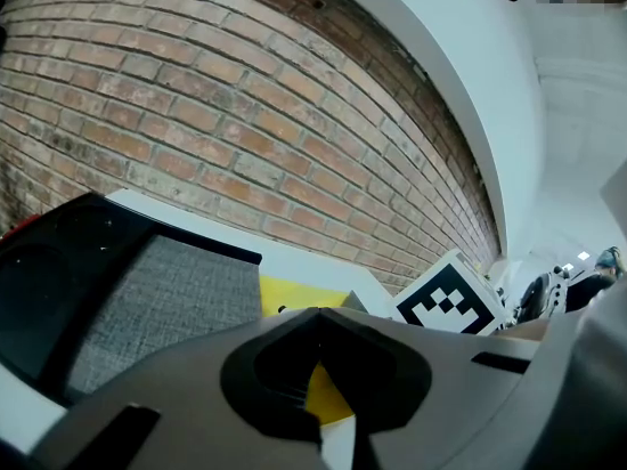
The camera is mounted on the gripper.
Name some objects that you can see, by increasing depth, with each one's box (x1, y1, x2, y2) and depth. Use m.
1. black and white marker board: [391, 250, 507, 335], 0.096 m
2. yellow object: [260, 276, 349, 317], 0.258 m

